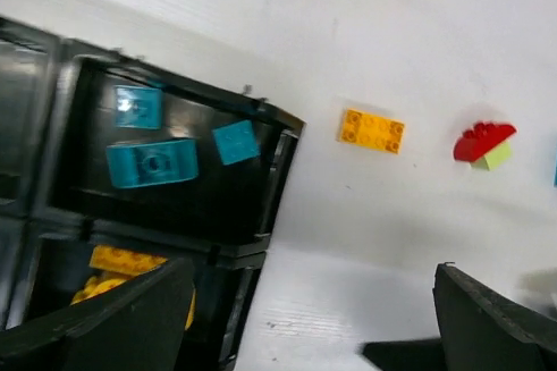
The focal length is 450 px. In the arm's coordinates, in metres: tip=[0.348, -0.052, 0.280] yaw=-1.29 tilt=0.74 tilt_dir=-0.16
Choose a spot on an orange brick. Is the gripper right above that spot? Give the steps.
Orange brick: pixel (372, 128)
Where the gripper would land: (213, 174)
Offset right in the image ≈ 0.149 m
Offset up in the image ≈ 0.039 m
Image right, in the arm's axes = (cos(yaw), sin(yaw)) = (cos(-1.29), sin(-1.29)) = (0.277, -0.961)
Image up, in the arm's axes = (-sin(yaw), cos(yaw)) = (0.961, 0.277)
Move = offset right * image right + offset up * image up = 0.149 * (0.277, -0.961) + 0.039 * (0.961, 0.277) = (0.079, -0.132) m
New position = tip + move = (0.348, -0.052) + (0.079, -0.132) = (0.427, -0.184) m
Length of the move = sqrt(0.079^2 + (-0.132)^2) = 0.154 m
Lined up (within 0.02 m)? 0.154 >= 0.02, so no
